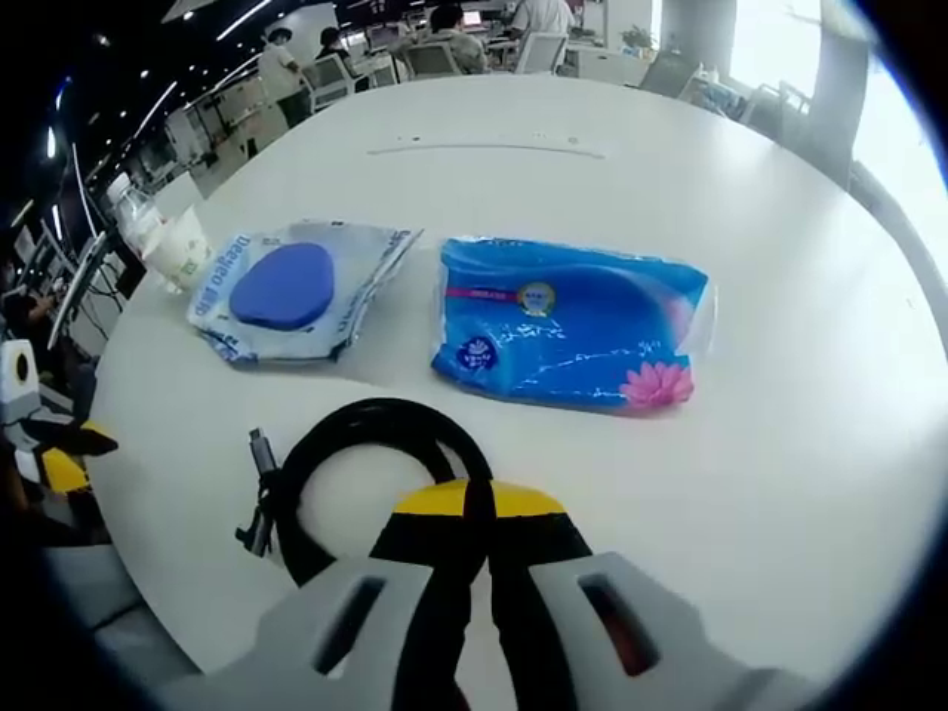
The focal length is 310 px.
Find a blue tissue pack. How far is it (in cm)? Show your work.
Pixel: (571, 322)
Edges: (562, 406), (581, 248)
Apparent size = √((581 - 562)² + (406 - 248)²) = 159 px
Actual size ≈ 7.6 cm
Distance from the camera = focal length × actual size / apparent size = 310 × 7.6 / 159 = 14.8 cm
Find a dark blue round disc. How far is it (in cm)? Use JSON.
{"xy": [285, 289], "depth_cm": 18.8}
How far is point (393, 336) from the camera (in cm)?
17.5
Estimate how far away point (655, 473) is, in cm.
12.1
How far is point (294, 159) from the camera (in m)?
0.40
